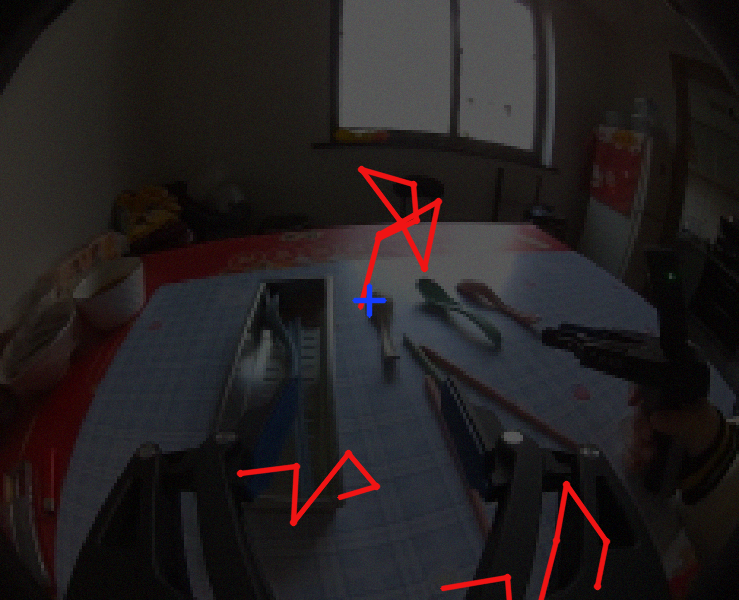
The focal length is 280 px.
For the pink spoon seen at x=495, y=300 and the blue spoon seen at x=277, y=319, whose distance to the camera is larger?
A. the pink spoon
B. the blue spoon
A.

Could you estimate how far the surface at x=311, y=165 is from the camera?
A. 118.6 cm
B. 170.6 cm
A.

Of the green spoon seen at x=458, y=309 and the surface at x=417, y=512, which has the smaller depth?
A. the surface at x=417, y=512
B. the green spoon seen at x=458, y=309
A.

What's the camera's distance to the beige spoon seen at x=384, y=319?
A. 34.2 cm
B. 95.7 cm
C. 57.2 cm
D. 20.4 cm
A.

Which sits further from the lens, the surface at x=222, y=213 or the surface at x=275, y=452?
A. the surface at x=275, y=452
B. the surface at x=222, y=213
B.

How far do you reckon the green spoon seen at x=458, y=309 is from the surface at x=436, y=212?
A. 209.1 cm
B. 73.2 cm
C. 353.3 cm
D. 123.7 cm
D.

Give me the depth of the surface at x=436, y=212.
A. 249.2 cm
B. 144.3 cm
B.

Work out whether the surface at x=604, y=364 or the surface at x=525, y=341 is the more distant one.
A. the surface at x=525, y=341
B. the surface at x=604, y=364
A.

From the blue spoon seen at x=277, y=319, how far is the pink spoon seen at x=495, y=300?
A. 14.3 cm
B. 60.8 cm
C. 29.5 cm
C.

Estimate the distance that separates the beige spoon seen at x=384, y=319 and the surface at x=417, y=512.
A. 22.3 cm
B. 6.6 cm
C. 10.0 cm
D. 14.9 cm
A.

